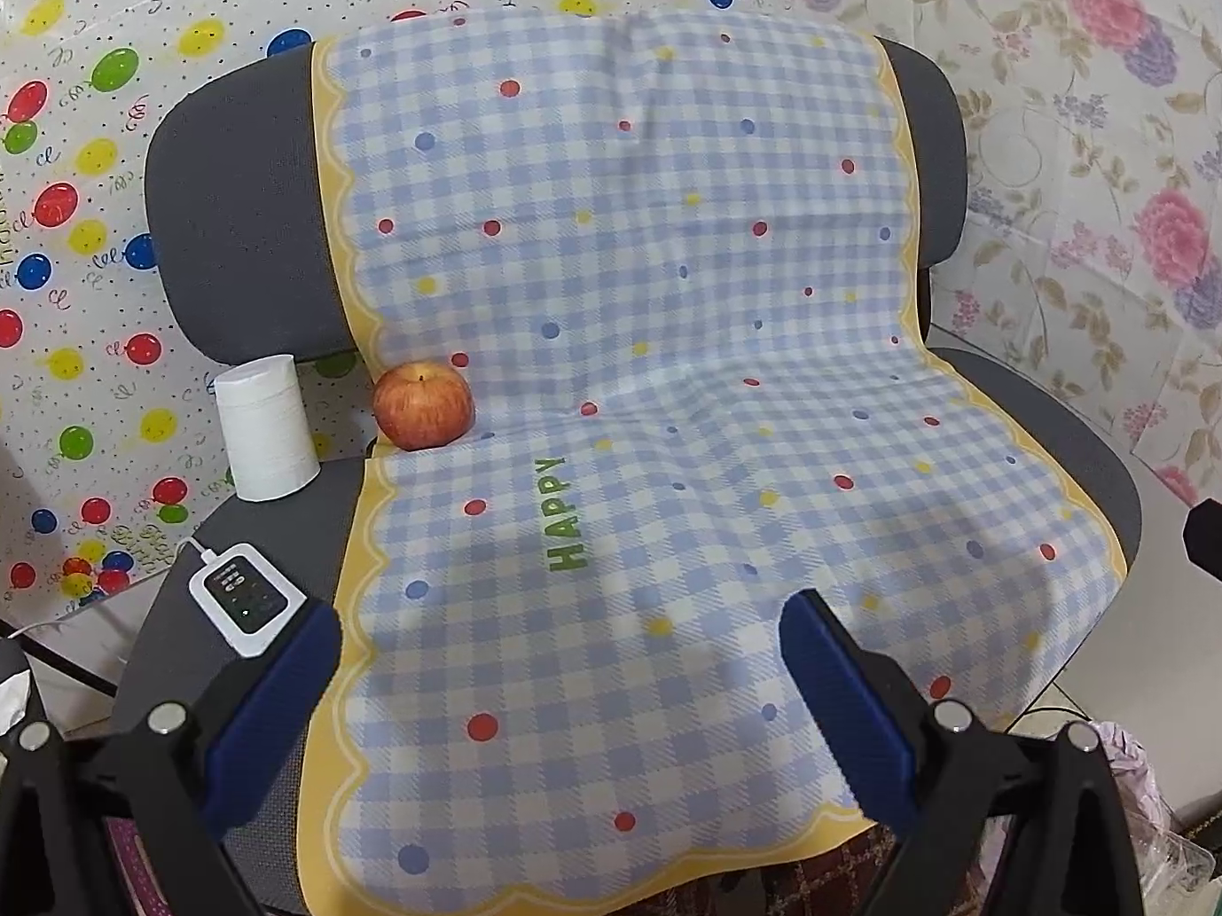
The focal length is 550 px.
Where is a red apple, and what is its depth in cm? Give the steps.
Location: (420, 403)
Opposite edges: (373, 413), (471, 397)
Apparent span = √((471 − 373)² + (413 − 397)²) = 99 px
Real span ≈ 8.2 cm
Depth = focal length × real span / apparent span = 550 × 8.2 / 99 = 45.6 cm
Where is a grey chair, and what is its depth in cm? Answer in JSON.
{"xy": [231, 208], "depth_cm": 35.8}
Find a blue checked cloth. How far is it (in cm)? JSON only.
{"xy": [650, 403], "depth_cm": 48.5}
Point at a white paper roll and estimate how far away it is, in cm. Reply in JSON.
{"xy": [265, 426], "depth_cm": 38.0}
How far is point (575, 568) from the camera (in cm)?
32.1
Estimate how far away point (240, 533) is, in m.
0.373
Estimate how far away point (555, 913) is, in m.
0.182
